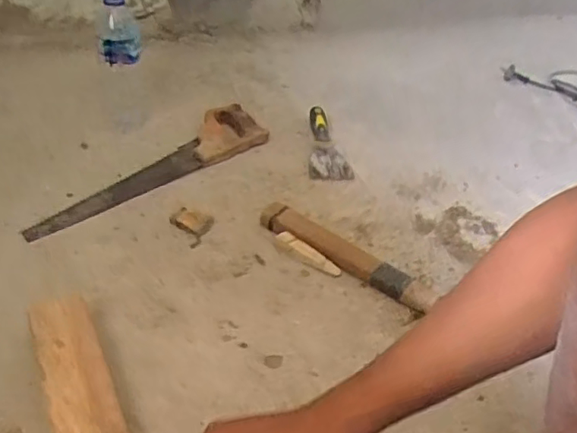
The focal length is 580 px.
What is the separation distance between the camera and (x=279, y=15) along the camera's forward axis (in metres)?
1.322

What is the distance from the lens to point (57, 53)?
3.816 ft

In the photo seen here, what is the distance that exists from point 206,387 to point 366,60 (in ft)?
3.235

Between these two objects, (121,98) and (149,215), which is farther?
(121,98)

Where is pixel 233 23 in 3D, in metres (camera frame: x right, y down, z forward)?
(-0.120, -0.420, 1.260)

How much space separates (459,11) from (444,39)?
0.271 ft

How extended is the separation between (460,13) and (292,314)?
113.5 cm

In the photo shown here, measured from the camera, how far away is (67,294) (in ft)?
2.213

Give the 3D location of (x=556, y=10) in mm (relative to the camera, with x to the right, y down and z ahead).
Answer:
(752, -580, 1664)

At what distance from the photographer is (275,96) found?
1153 mm

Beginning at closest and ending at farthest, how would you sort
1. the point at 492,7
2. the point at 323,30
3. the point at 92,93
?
the point at 92,93
the point at 323,30
the point at 492,7

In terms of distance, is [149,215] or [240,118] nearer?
[149,215]

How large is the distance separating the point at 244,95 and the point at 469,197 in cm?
45.8

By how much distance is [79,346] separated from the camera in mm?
574

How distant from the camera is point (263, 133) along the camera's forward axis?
3.267 ft

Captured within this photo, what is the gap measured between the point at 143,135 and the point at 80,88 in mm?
256

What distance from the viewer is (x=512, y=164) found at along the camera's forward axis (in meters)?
1.021

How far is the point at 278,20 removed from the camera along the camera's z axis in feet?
4.341

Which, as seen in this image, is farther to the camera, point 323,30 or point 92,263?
point 323,30

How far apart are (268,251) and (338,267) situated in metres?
0.094

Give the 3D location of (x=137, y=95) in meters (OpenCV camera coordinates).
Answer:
(-0.265, -0.212, 1.009)

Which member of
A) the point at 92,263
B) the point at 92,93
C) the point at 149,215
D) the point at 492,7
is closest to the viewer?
the point at 92,263

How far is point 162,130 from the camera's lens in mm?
1005
